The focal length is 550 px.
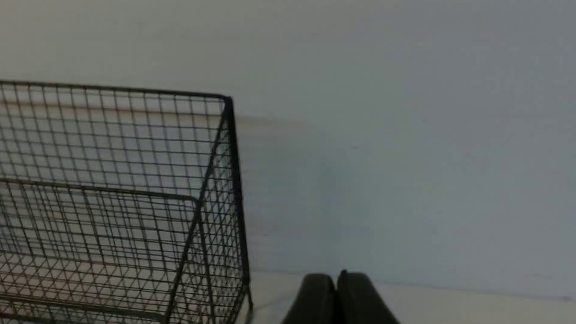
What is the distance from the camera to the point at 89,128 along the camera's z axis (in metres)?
0.570

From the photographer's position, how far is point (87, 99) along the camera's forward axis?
21.80 inches

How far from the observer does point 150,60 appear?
52.2 cm

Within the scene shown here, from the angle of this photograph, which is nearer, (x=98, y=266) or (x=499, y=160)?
(x=499, y=160)

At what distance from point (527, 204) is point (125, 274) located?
435 millimetres

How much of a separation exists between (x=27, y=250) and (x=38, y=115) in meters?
0.193

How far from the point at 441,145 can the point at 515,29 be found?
125mm

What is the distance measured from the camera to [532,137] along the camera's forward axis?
480 millimetres

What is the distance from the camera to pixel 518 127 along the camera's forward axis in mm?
479

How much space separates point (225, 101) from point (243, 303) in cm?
22.9

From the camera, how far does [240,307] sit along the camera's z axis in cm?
57.1

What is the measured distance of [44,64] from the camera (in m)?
0.546

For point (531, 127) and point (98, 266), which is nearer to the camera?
point (531, 127)

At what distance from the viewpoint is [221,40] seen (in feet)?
1.636

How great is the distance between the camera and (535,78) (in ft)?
1.472

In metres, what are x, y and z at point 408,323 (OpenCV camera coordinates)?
(0.122, 0.164, 0.549)

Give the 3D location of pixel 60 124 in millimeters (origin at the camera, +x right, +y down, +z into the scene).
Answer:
(-232, -38, 575)

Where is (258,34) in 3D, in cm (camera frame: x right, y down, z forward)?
(-2.6, -11.3, 48.9)

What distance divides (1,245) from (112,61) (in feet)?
1.019

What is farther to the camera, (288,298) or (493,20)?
(288,298)

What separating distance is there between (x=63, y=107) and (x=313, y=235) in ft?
0.941
